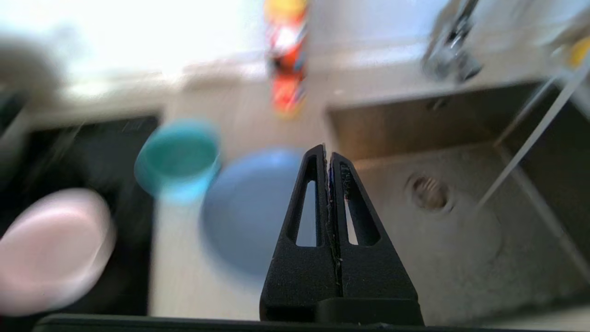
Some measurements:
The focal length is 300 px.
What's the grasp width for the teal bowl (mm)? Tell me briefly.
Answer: The teal bowl is approximately 120 millimeters in width.
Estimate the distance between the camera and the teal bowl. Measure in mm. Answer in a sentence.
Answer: Relative to the camera, the teal bowl sits at a depth of 487 millimeters.
